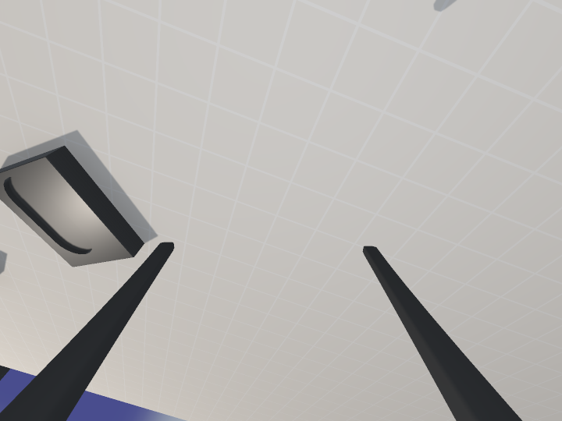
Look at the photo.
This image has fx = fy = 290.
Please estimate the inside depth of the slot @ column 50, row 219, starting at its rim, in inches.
0.2 inches
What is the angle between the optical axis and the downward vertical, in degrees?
38°
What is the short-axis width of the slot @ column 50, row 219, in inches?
1.5 inches
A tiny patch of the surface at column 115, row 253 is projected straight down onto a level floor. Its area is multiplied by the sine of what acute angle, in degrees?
90°
